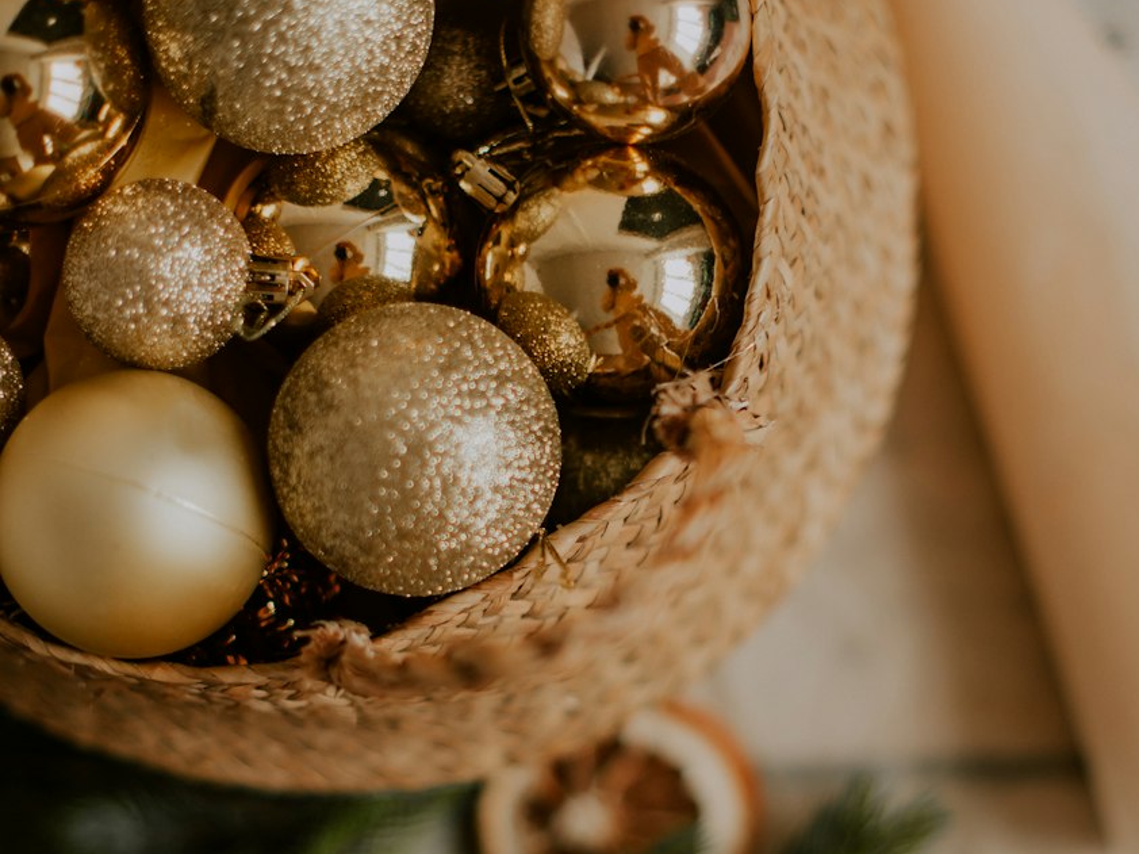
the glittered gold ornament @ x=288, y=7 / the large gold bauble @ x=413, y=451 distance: 95 millimeters
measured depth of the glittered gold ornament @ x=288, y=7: 339 millimeters
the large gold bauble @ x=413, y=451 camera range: 335 millimeters
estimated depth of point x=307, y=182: 365 millimeters
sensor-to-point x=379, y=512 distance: 337 millimeters
